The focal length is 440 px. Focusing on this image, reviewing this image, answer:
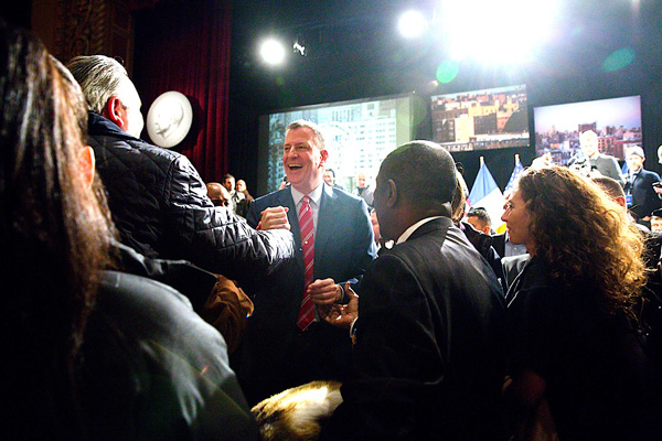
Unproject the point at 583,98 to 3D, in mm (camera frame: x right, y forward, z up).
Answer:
(3605, 6293, 1743)

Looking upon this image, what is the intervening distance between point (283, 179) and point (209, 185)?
10.9ft

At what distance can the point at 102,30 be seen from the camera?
6453 mm

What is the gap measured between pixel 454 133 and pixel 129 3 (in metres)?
5.24

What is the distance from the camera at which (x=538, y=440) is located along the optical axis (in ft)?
4.10

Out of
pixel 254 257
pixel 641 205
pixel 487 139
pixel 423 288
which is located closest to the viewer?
pixel 423 288

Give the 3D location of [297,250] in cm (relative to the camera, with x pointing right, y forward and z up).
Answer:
(-16, 204, -14)

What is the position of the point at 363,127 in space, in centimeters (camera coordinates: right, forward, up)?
(52, 709, 150)

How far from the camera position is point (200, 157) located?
7230mm

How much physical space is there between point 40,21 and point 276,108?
3.70 meters

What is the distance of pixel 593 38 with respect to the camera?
241 inches

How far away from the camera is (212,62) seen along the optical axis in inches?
279

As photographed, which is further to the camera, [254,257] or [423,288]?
[254,257]

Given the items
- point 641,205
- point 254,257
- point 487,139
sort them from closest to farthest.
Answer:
point 254,257 → point 641,205 → point 487,139

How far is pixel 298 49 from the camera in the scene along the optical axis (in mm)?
6516

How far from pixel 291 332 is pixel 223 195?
181 cm

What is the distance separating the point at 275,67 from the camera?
296 inches

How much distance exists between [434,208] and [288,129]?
51.9 inches

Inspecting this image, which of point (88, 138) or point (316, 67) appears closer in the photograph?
point (88, 138)

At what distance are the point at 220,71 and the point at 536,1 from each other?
464 centimetres

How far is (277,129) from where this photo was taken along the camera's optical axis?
7.78 metres

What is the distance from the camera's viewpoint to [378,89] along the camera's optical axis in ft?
23.5

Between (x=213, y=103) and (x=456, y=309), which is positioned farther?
(x=213, y=103)
